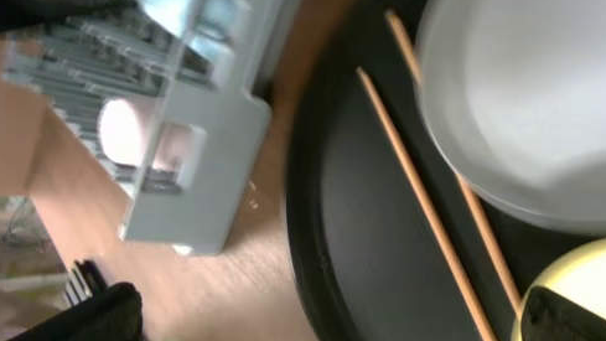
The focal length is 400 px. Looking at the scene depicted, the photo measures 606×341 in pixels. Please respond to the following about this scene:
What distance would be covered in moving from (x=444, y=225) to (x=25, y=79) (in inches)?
25.62

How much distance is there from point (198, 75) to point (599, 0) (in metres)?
0.276

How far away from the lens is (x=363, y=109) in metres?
0.308

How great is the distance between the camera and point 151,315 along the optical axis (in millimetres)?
493

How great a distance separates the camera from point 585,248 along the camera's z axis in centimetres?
17.2

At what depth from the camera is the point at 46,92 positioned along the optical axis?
57.1 centimetres

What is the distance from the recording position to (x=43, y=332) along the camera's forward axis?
0.234 feet

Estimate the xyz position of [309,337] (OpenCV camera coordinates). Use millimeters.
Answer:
(6, 136, 331)

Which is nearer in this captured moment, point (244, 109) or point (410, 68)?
point (410, 68)

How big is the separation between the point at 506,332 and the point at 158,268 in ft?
1.284

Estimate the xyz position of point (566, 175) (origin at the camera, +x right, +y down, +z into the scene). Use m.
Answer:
(0.145, 0.003, 0.210)

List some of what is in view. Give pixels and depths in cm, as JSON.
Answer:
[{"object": "plate", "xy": [594, 73], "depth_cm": 20.5}]

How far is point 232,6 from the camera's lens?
324 millimetres

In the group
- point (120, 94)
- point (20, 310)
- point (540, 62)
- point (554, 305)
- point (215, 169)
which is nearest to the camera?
point (554, 305)

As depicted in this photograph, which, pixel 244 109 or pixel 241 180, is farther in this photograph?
pixel 241 180

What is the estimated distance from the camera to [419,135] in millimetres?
274

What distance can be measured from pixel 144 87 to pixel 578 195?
0.477m

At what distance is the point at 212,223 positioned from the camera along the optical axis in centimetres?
39.1
